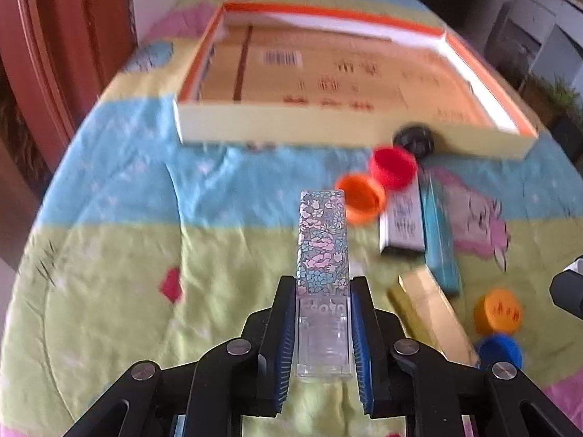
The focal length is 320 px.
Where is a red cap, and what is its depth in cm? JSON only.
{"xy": [392, 166], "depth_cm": 19.7}
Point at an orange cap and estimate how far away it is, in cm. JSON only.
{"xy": [362, 198], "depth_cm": 19.2}
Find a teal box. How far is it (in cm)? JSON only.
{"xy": [439, 233], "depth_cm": 17.5}
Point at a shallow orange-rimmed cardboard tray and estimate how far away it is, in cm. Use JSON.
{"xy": [280, 123], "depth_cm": 20.1}
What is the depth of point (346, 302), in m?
0.111
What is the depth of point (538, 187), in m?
0.247
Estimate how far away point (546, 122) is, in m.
1.165
